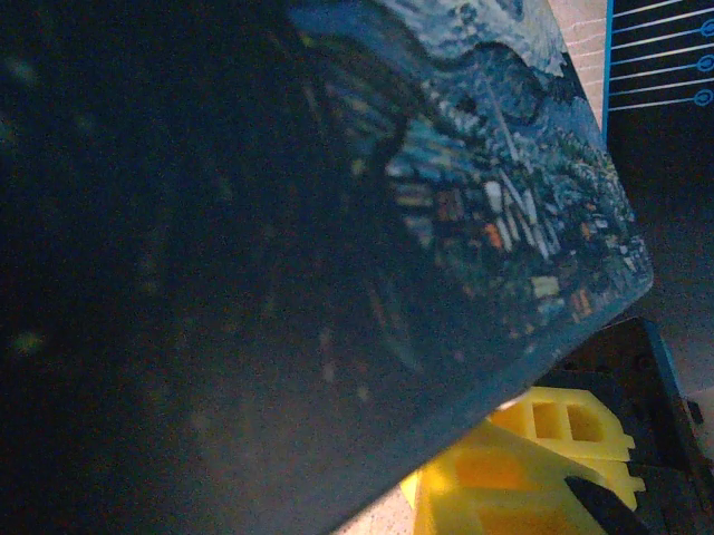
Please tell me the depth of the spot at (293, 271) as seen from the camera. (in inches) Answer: The camera is 1.9 inches from the spot at (293, 271).
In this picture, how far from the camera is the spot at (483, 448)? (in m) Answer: Estimated at 0.069 metres.
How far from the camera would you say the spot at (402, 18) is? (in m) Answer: Around 0.067 metres.
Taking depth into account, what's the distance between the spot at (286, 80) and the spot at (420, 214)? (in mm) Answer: It comes to 24 millimetres.
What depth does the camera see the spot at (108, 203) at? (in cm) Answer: Depth: 3.8 centimetres.
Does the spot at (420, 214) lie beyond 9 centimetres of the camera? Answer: No
